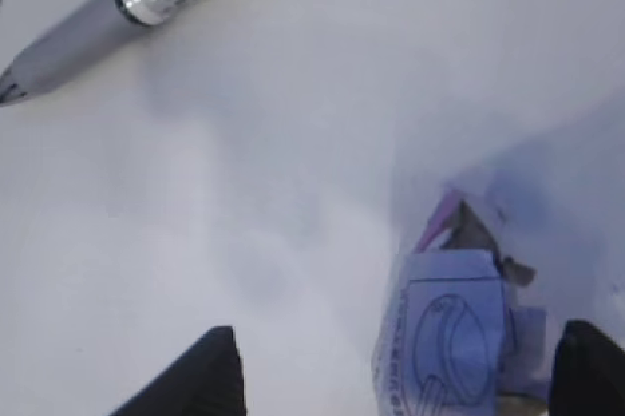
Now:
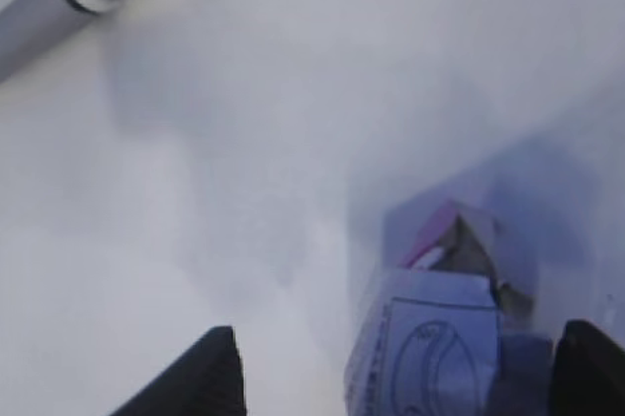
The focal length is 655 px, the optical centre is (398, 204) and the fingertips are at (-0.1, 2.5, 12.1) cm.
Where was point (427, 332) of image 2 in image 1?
[440, 305]
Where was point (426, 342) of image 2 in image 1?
[440, 314]
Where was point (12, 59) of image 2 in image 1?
[69, 66]
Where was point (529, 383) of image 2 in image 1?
[538, 355]
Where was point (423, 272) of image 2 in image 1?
[435, 252]
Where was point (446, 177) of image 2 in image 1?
[460, 168]
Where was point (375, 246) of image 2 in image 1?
[398, 230]
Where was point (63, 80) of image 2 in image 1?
[113, 87]
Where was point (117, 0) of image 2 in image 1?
[168, 14]
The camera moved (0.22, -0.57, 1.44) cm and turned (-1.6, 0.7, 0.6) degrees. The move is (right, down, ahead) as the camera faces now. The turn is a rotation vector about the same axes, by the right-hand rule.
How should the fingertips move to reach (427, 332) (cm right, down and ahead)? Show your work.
Match in image 1: (440, 305)
Lens distortion: small
Without the rotation = (440, 305) rotated by (1.6, -0.7, -0.6) degrees = (433, 286)
Shift in y = 286 - 332 = -46 px
Pixels from centre = 286 - 204 = 82 px
Depth = (focal length * move down - pixels from centre * move ahead) / shift = (655 * (-0.57) - 82 * 1.44) / (-46) = (-373.35 - 118.08) / (-46) = -491.43 / (-46) = 10.7 cm
Right of the camera = (x - centre x) * depth / focal length = (427 - 398) * 10.7 / 655 = 0.5 cm
Down from the camera = (y - centre y) * depth / focal length = (332 - 204) * 10.7 / 655 = 2.1 cm
Offset = (right, down, depth) - fingertips = (0.5, 2.1, 10.7) - (-0.1, 2.5, 12.1) = (0.6, -0.4, -1.4) cm
Is that point where the fingertips would close? yes
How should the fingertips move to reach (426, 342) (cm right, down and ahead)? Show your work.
Match in image 1: (440, 314)
Lens distortion: small
Without the rotation = (440, 314) rotated by (1.6, -0.7, -0.6) degrees = (433, 295)
Shift in y = 295 - 342 = -47 px
Pixels from centre = 295 - 204 = 91 px
Depth = (focal length * move down - pixels from centre * move ahead) / shift = (655 * (-0.57) - 91 * 1.44) / (-47) = (-373.35 - 131.04) / (-47) = -504.39 / (-47) = 10.7 cm
Right of the camera = (x - centre x) * depth / focal length = (426 - 398) * 10.7 / 655 = 0.5 cm
Down from the camera = (y - centre y) * depth / focal length = (342 - 204) * 10.7 / 655 = 2.3 cm
Offset = (right, down, depth) - fingertips = (0.5, 2.3, 10.7) - (-0.1, 2.5, 12.1) = (0.6, -0.2, -1.4) cm
Is that point where the fingertips would close? yes
